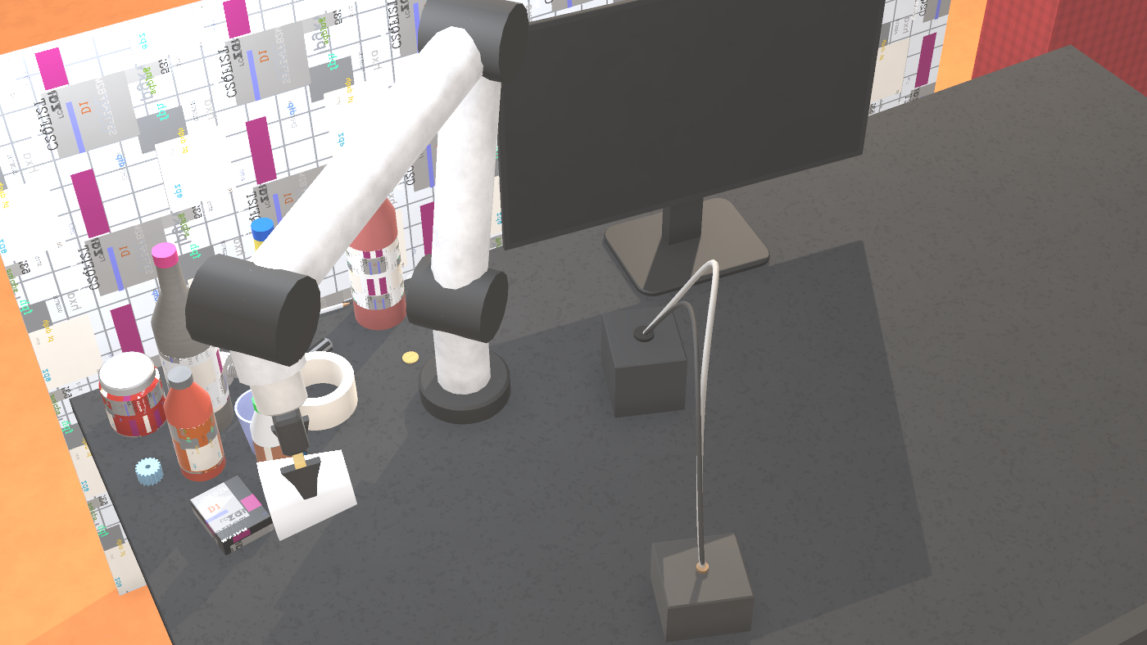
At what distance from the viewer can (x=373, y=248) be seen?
2112 mm

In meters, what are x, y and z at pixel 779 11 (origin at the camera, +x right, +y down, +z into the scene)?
(0.285, -0.430, 2.109)

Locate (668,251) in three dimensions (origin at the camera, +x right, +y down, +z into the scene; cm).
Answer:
(14.4, -10.8, 232.5)

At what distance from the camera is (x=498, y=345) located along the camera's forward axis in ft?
7.189

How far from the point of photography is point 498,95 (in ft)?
6.098

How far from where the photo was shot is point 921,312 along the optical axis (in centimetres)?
223.5

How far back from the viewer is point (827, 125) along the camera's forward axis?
2.288 metres

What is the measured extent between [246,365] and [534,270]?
2.609ft

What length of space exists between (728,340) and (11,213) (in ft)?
3.555

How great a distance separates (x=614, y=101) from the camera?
2.098m

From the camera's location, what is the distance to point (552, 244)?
2355 millimetres

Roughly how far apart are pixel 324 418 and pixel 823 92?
0.865m

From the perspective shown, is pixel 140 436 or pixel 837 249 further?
pixel 837 249

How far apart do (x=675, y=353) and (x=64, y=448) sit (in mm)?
1668

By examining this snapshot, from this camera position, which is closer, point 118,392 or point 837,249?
point 118,392

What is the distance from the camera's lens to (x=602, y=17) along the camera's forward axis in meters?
1.999

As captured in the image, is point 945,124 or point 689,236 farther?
point 945,124
